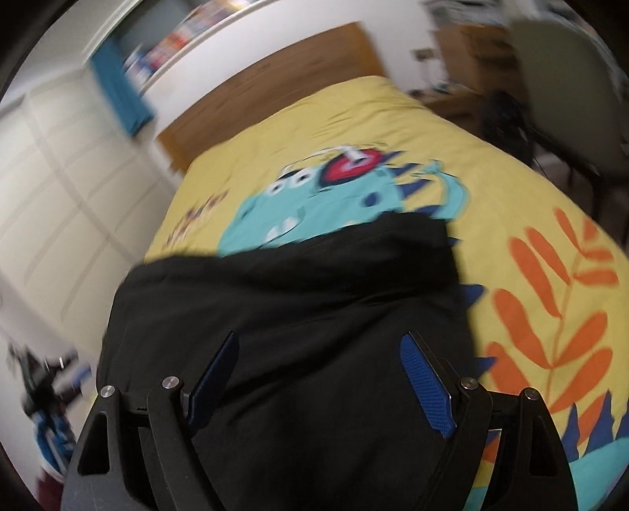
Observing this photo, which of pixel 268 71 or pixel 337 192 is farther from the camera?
pixel 268 71

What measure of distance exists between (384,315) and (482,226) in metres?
0.211

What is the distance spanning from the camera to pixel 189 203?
1090 millimetres

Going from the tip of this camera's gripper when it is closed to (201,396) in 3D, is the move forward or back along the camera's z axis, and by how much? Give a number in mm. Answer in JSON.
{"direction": "back", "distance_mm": 62}

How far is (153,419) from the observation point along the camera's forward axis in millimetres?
48

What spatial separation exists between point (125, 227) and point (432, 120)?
174.9cm

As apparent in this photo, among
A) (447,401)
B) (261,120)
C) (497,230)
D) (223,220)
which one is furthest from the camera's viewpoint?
(261,120)

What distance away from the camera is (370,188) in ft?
1.533

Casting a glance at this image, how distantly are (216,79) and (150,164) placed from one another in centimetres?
86.1

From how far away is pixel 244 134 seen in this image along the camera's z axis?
121.4 centimetres

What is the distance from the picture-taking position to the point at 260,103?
123.0 centimetres

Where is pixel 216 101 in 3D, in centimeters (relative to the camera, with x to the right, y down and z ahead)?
(-67.0, -108.3, 119.0)

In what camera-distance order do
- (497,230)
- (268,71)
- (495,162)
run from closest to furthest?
(497,230)
(495,162)
(268,71)

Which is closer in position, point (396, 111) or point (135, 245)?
point (396, 111)

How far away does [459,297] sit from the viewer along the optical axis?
0.745ft

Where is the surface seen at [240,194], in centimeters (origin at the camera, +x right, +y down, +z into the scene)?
(-27.6, -25.8, 78.9)

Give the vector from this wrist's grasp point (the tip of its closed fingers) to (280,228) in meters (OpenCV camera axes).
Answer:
(-0.085, -0.123, 0.388)

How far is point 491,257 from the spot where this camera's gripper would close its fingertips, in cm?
25.4

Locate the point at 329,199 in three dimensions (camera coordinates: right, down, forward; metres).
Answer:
(0.021, -0.148, 0.505)

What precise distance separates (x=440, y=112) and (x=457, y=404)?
1.429 meters

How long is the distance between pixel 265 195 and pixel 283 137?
52.1 centimetres

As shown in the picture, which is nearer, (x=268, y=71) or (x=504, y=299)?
(x=504, y=299)

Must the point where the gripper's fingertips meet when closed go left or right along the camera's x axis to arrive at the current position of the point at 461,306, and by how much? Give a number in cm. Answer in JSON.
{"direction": "right", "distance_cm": 14.8}

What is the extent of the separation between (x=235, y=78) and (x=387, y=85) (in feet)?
3.026

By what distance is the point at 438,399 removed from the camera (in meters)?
0.069

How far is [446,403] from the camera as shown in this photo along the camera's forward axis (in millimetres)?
63

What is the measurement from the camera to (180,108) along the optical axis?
1.216 m
